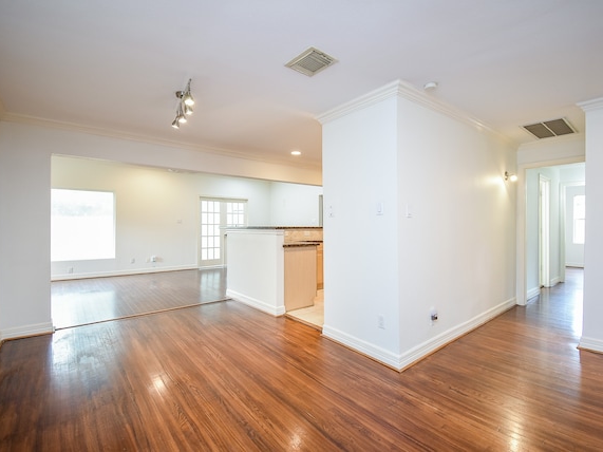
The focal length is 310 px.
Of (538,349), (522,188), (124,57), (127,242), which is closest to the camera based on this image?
(124,57)

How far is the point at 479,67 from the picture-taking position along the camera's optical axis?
89.0 inches

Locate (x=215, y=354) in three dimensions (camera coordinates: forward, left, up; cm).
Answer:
(293, 80, -121)

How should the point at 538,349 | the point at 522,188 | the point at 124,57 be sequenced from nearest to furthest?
the point at 124,57 < the point at 538,349 < the point at 522,188

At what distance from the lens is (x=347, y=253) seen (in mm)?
3059

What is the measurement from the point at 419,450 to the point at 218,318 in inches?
117

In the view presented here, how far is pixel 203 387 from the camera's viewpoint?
92.7 inches

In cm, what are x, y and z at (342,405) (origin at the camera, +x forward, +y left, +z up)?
(208, -28, -122)

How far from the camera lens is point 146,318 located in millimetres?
4100

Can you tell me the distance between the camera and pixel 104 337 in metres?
3.45

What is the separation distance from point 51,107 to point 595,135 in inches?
213

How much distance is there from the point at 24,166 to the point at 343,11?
3.84 meters

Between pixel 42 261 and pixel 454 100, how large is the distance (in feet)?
15.7

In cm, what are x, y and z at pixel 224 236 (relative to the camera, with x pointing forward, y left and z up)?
(926, 228, -30)

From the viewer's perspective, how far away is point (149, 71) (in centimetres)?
245

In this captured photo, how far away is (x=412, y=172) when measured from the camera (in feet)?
8.84

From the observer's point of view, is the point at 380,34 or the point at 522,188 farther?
the point at 522,188

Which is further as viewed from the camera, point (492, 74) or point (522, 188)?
point (522, 188)

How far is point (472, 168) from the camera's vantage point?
3425mm

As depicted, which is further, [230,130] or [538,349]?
[230,130]

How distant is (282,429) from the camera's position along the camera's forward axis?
6.09 ft

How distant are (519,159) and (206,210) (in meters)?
7.55

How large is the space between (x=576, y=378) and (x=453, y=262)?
1301mm
